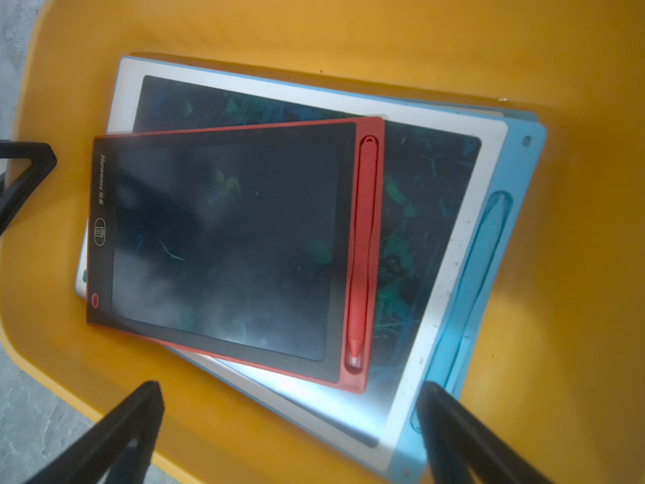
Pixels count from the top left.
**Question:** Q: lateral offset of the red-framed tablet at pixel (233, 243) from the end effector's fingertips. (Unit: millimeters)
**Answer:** Left 40mm

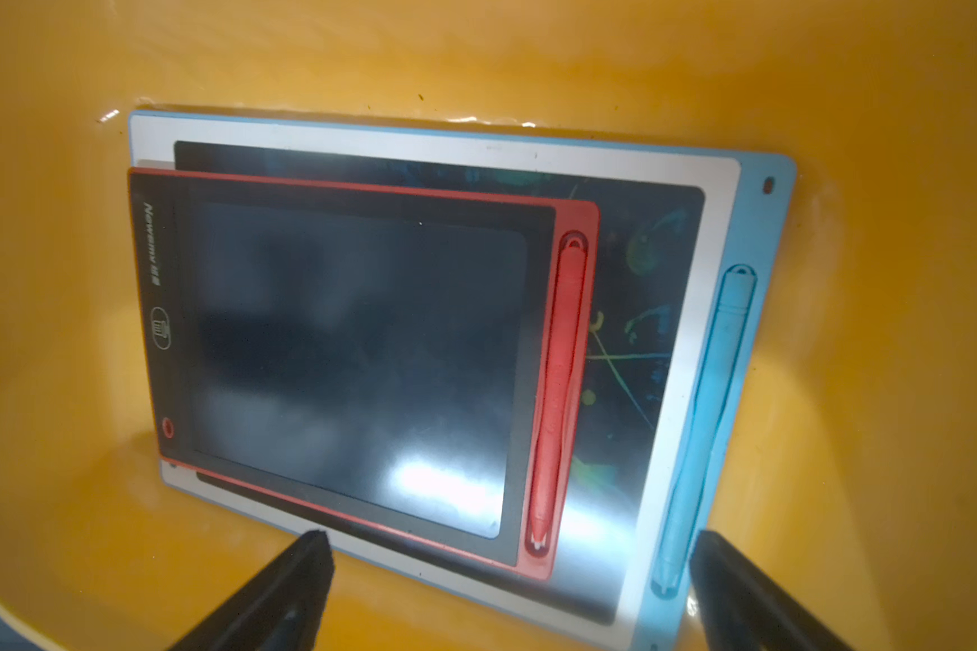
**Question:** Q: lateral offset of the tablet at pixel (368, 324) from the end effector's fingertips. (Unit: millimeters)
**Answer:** Left 59mm

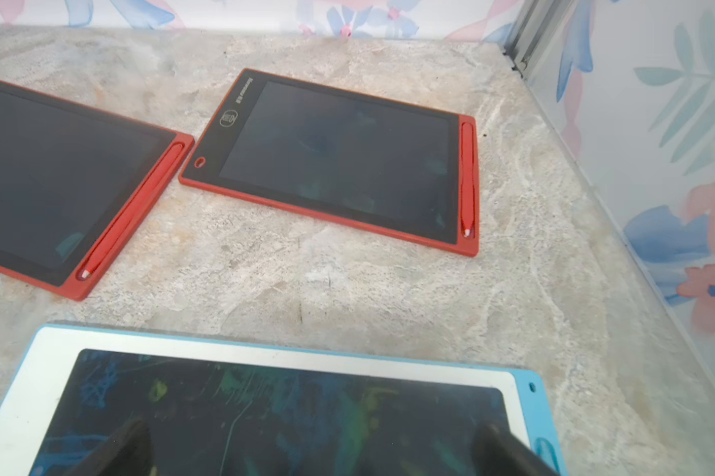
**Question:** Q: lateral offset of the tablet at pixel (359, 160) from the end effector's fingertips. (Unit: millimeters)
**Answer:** Right 31mm

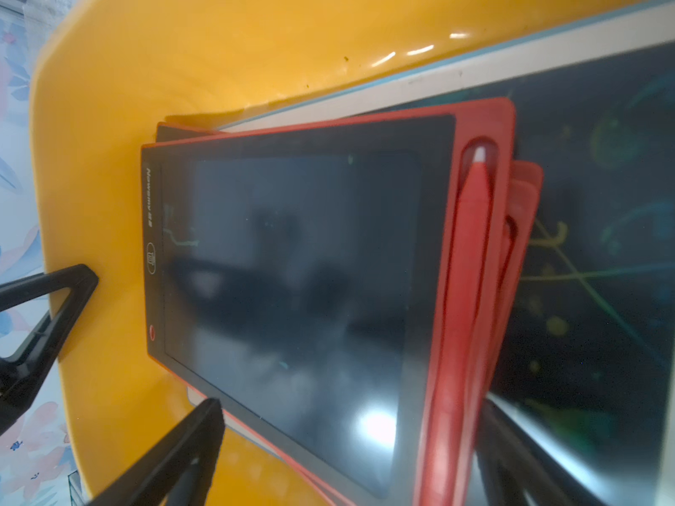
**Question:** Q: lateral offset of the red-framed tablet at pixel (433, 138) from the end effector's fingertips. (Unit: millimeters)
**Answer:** Right 24mm

